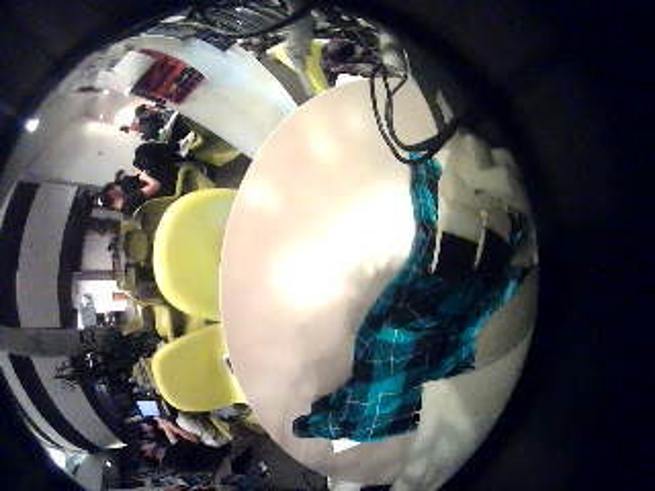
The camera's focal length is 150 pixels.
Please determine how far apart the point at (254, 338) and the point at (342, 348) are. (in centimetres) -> About 14.8 cm
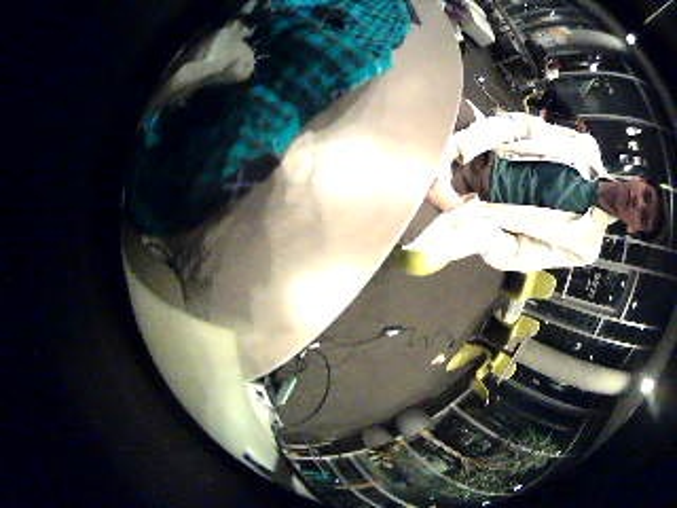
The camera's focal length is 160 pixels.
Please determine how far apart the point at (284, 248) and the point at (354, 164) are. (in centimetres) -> About 7.9 cm
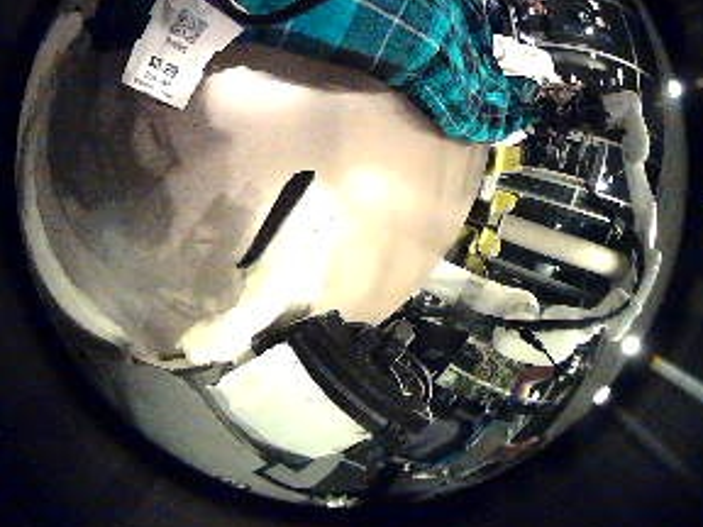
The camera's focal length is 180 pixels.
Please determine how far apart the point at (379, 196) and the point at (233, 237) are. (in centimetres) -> About 11.5 cm
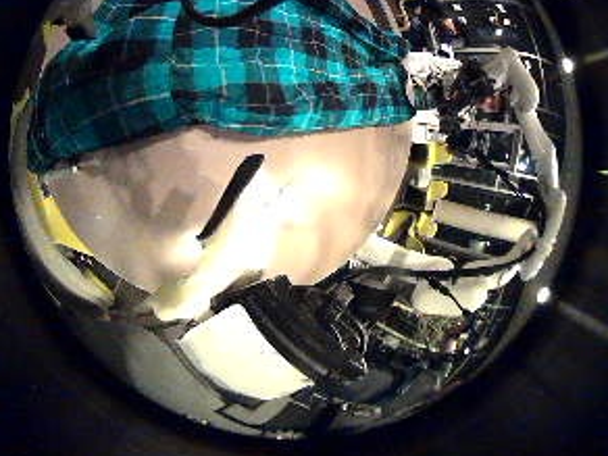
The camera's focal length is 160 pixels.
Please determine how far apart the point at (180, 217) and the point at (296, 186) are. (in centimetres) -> About 14.2 cm
